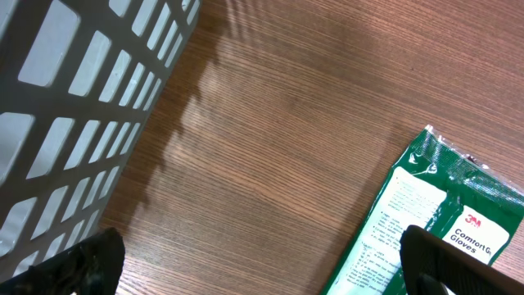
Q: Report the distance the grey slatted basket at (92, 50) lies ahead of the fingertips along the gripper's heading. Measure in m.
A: Roughly 0.037 m.
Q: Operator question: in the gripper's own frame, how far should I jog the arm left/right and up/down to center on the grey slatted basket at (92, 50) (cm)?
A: It's 6.5 cm to the left and 6.1 cm up.
